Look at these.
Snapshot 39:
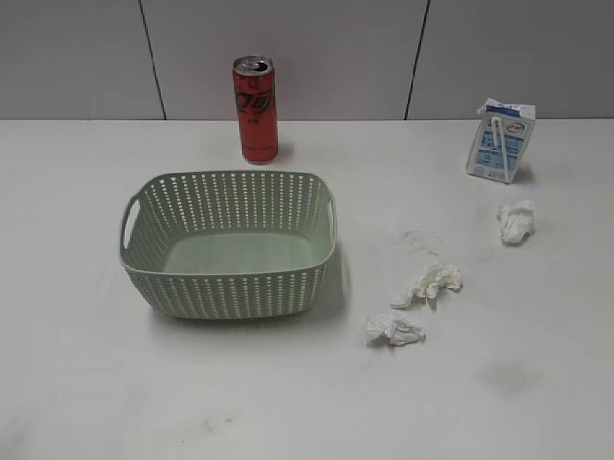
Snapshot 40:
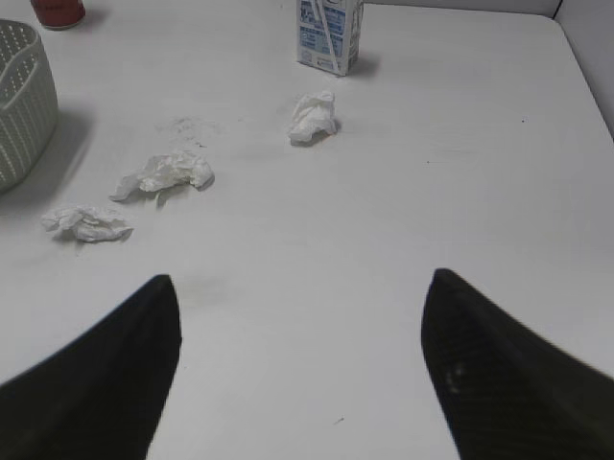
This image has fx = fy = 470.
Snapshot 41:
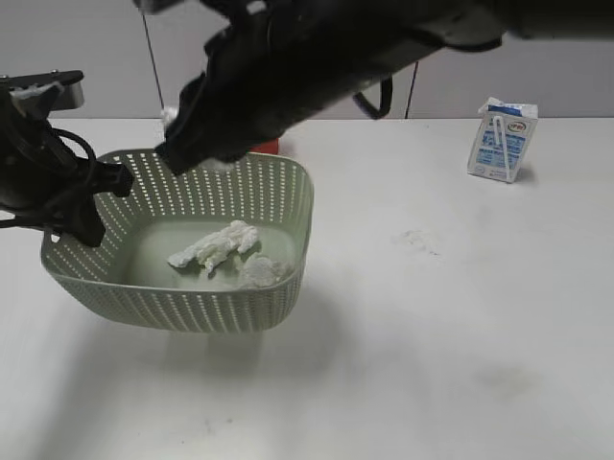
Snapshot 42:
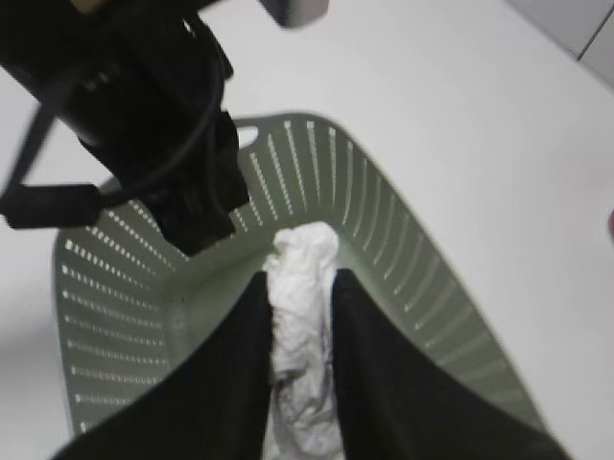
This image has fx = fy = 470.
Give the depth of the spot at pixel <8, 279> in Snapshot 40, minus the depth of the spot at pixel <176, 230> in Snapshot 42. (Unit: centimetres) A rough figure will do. 17 cm
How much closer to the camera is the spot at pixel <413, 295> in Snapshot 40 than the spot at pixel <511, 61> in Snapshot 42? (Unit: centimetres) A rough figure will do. 7 cm
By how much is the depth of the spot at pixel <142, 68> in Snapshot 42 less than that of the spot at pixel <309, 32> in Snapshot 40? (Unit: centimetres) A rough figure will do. 34 cm
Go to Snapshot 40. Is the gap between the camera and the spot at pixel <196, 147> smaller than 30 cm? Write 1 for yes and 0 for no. 0
